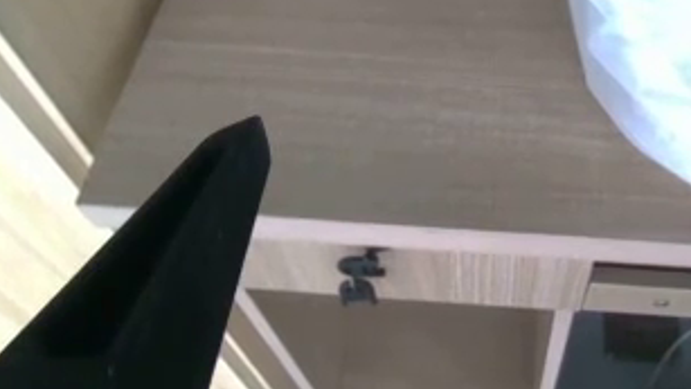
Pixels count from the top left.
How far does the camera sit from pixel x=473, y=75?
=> 0.51 meters
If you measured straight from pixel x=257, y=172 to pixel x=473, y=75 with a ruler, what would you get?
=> 0.39 meters
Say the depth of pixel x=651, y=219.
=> 0.43 meters
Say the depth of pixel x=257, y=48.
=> 0.54 meters
